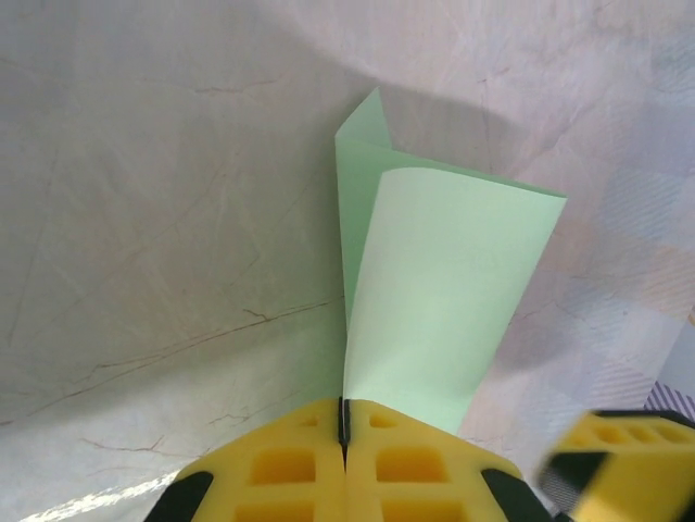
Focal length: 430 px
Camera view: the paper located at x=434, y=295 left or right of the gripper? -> Hmm, right.
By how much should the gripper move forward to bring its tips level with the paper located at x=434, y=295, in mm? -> 35 millimetres more.
